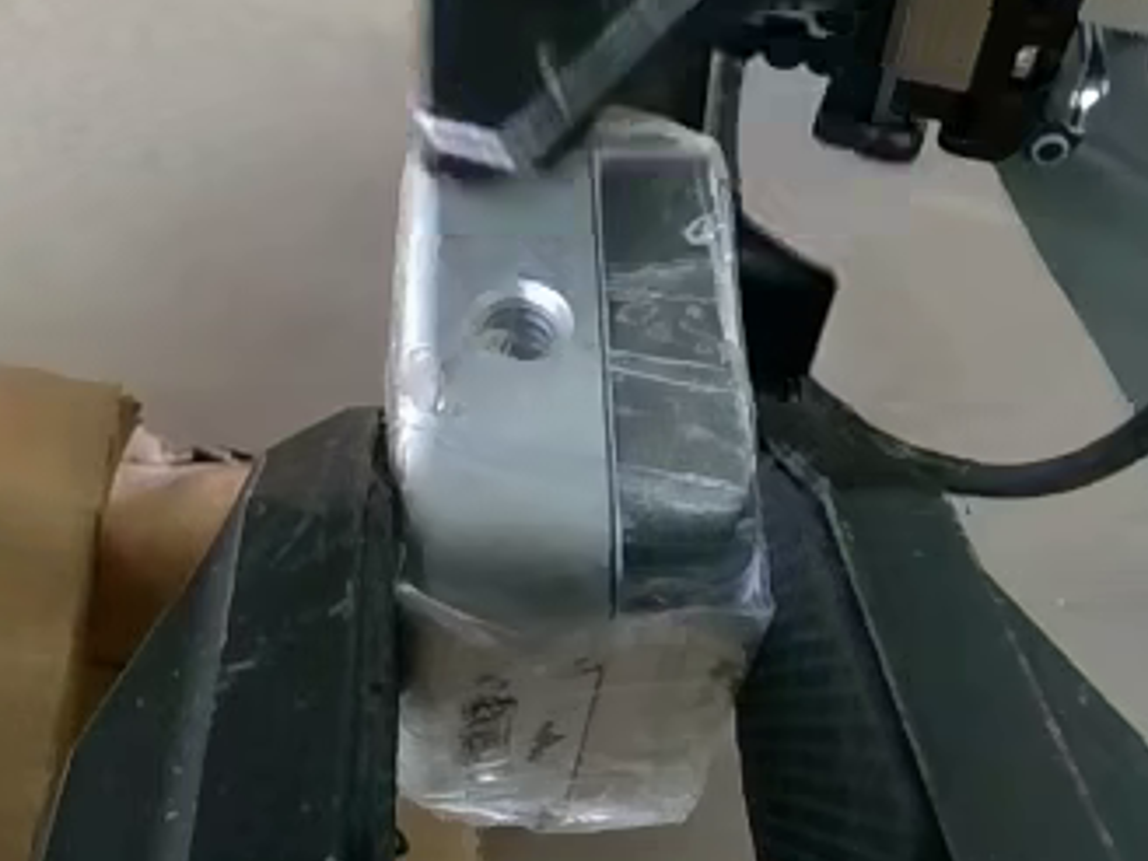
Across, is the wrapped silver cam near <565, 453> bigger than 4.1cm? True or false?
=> false
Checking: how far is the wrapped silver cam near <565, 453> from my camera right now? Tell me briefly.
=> The estimated depth of the wrapped silver cam near <565, 453> from the camera is 8.1cm.
